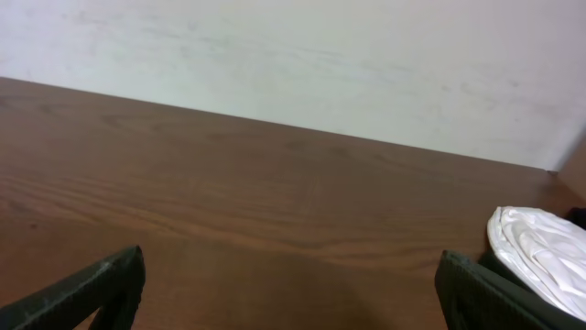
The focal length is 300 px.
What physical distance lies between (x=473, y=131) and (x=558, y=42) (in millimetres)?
192

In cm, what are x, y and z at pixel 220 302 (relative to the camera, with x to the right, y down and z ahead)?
(-6.2, 12.3, 26.1)

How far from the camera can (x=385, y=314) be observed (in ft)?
0.906

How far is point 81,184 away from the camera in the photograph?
0.365 metres

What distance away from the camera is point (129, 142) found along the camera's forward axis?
0.465 m

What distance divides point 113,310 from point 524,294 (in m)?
0.104

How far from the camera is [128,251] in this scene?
8.7 centimetres

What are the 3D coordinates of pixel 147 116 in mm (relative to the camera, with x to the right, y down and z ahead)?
(-266, -87, 553)

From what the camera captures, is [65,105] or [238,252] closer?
[238,252]

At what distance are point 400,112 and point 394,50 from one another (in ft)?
0.391

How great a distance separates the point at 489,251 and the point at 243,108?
470 mm

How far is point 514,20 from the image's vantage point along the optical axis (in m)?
0.498

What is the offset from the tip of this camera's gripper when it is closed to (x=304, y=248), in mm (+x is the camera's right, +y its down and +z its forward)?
(16, 60, 237)

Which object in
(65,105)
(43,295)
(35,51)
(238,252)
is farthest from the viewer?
(35,51)

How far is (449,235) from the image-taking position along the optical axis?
1.289ft

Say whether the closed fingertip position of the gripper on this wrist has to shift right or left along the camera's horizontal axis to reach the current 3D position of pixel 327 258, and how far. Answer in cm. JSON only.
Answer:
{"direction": "right", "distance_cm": 4.1}

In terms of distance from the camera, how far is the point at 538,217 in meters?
0.403

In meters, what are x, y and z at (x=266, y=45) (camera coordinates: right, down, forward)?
(-0.042, -0.215, 0.538)

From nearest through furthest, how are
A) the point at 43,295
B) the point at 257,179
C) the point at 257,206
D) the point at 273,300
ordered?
the point at 43,295, the point at 273,300, the point at 257,206, the point at 257,179

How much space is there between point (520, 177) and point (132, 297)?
27.74 inches

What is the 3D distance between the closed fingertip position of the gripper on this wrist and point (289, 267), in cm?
22.4

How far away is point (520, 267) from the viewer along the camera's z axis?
31.7cm

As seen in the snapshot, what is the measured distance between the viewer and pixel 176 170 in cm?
42.1

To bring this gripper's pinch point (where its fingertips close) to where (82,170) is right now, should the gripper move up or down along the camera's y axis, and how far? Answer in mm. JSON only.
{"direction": "up", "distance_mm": 25}

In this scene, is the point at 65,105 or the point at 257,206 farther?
the point at 65,105

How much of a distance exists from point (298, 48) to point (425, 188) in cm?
32.8

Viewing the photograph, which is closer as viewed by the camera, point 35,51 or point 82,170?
point 82,170
